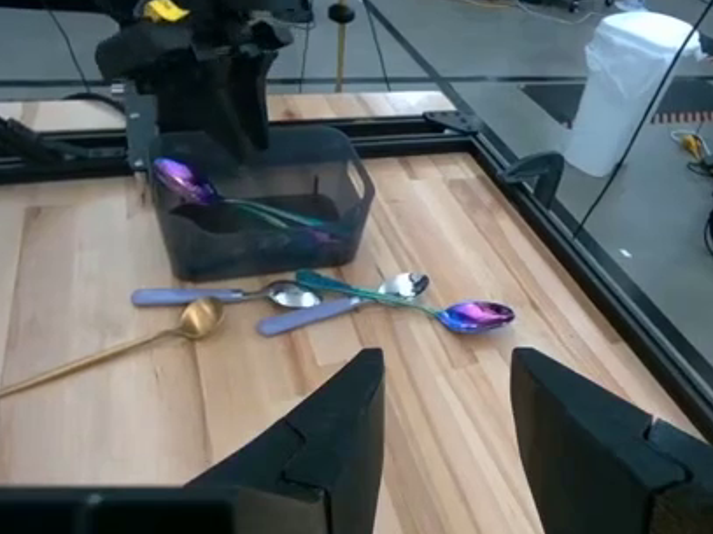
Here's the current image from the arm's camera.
<question>Rotate this picture by 180°. Which side is the lilac handle at (x=295, y=319) on relative to the thin handle at (x=123, y=347), left or right?</question>
<answer>left</answer>
<question>If the thin handle at (x=123, y=347) were moved slightly rightward in the frame, would it get farther from the lilac handle at (x=295, y=319) in the image?</question>
<answer>no</answer>
<question>Would shifting the gripper slightly leftward, as seen by the camera, bring it nearer to the gold spoon at (x=202, y=317)?</question>
<answer>yes</answer>
